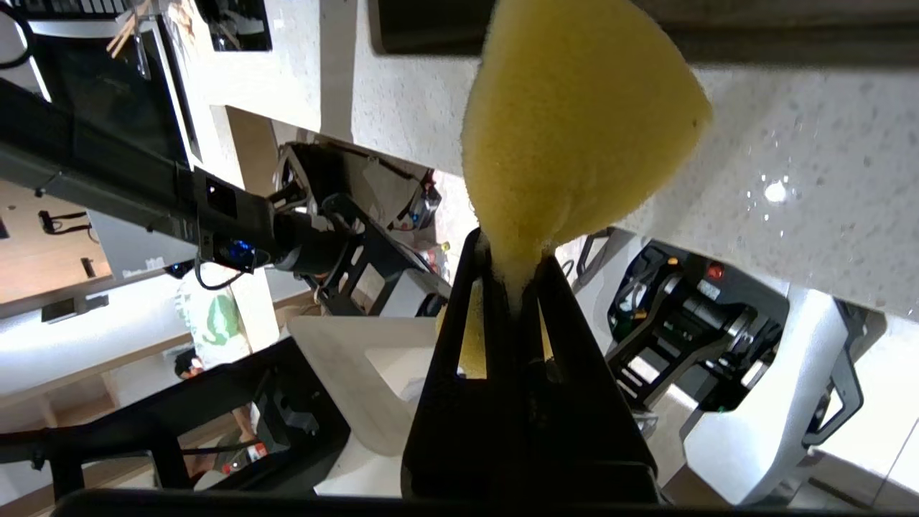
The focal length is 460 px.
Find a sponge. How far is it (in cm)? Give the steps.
Location: (589, 110)
Edges: (467, 186), (660, 28)
Size in the image = √((660 − 467)² + (186 − 28)²) = 249 px
Actual size ≈ 5.1 cm
Distance = focal length × actual size ÷ size in the image = 460 × 5.1 ÷ 249 = 9.4 cm
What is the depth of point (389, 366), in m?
0.386
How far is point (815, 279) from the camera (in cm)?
22.5
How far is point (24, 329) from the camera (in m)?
2.321
